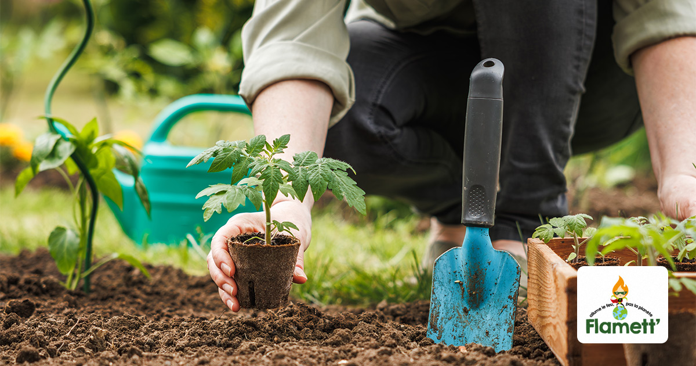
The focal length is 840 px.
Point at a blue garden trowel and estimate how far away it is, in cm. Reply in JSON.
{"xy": [477, 264], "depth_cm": 86.6}
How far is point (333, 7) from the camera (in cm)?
104.9
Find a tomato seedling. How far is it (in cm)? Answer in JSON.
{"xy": [272, 178], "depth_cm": 80.8}
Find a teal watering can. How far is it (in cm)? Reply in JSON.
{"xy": [174, 179], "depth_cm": 156.1}
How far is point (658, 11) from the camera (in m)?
1.038
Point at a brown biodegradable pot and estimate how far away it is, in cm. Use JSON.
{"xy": [263, 269], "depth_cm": 84.2}
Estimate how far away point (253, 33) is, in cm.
104.7
